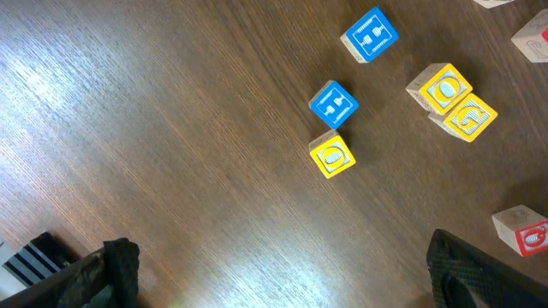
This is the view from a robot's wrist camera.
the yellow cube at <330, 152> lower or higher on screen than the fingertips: Higher
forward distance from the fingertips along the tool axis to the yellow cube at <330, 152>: 15 cm
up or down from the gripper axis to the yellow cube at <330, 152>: Down
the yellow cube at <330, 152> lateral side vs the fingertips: Right
